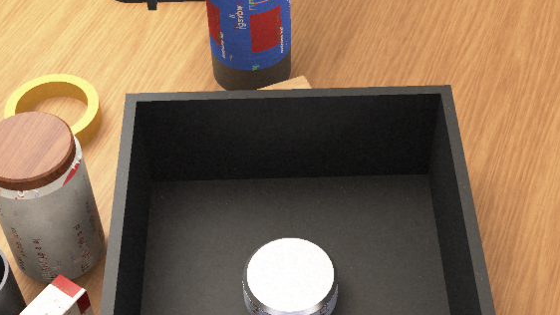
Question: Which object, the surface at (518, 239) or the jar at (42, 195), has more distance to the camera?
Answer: surface at (518, 239)

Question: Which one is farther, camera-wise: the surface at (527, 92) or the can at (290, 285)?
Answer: surface at (527, 92)

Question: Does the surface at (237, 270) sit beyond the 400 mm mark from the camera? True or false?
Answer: True.

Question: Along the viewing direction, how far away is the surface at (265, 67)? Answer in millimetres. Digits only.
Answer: 997

